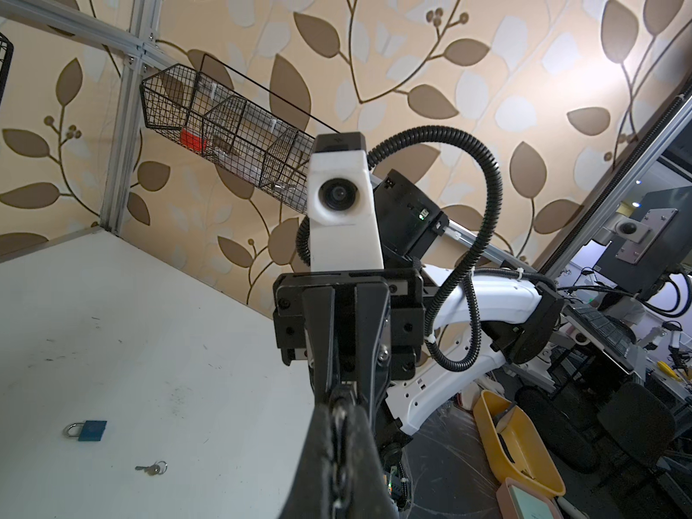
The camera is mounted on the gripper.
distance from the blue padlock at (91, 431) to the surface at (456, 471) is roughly 674 millimeters
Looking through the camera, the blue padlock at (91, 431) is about 387 millimeters away.
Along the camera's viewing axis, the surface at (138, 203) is 765 millimeters out.
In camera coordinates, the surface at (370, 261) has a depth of 195 millimeters.
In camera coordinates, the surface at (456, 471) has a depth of 637 millimeters.
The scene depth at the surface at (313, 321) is 159 millimeters.
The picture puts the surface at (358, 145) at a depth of 157 millimeters.
